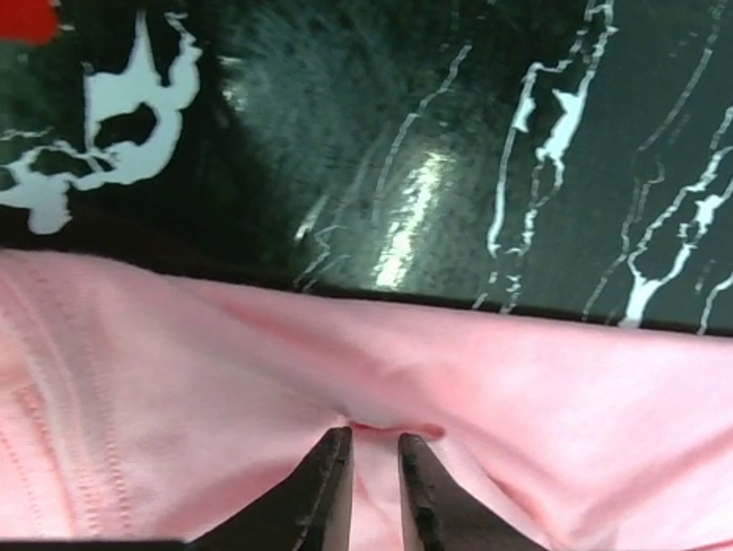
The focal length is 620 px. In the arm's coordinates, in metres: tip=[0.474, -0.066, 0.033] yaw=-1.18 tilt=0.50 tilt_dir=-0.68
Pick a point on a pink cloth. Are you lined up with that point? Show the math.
Pink cloth: at (85, 395)
Spot straight below the gripper: (359, 422)
Error right in the image ≈ -0.057 m
Error up in the image ≈ 0.031 m
Image right, in the arm's axes = (cos(yaw), sin(yaw)) = (cos(-1.18), sin(-1.18)) = (0.381, -0.925)
Image up, in the arm's axes = (-sin(yaw), cos(yaw)) = (0.925, 0.381)
Move = error right · image right + error up · image up = -0.057 · (0.381, -0.925) + 0.031 · (0.925, 0.381) = (0.007, 0.065) m
Target = tip + move = (0.474, -0.066) + (0.007, 0.065) = (0.481, -0.001) m
Distance to move = √(0.007² + 0.065²) = 0.065 m
Lined up (within 0.02 m)? 0.065 ≥ 0.02, so no
